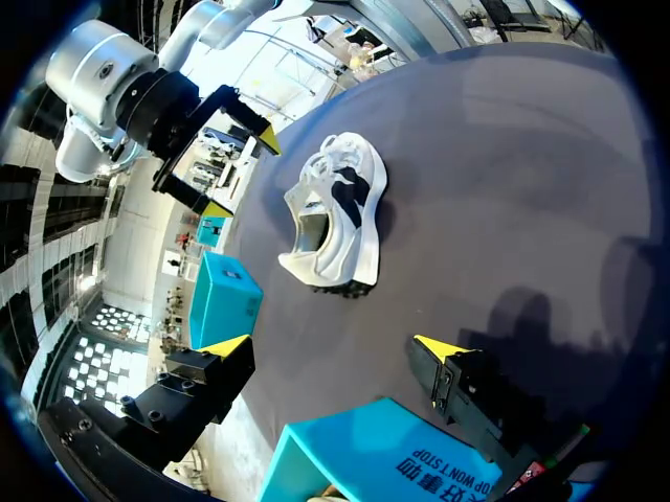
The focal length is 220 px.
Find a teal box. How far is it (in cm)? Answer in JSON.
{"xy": [226, 300], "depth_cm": 48.9}
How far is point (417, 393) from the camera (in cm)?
20.1
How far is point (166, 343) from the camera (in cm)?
630.2
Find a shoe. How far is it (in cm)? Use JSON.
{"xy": [333, 256], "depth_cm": 26.8}
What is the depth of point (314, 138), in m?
0.589
